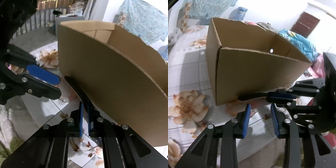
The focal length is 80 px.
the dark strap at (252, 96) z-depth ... 0.15 meters.
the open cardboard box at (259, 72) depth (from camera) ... 0.11 meters.
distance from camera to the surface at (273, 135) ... 0.13 meters.
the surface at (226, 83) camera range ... 0.10 meters.
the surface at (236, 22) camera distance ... 0.21 meters.
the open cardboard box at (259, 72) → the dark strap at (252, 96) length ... 0.06 meters.
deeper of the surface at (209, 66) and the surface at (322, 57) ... The surface at (322, 57).
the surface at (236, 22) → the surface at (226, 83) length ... 0.24 meters.
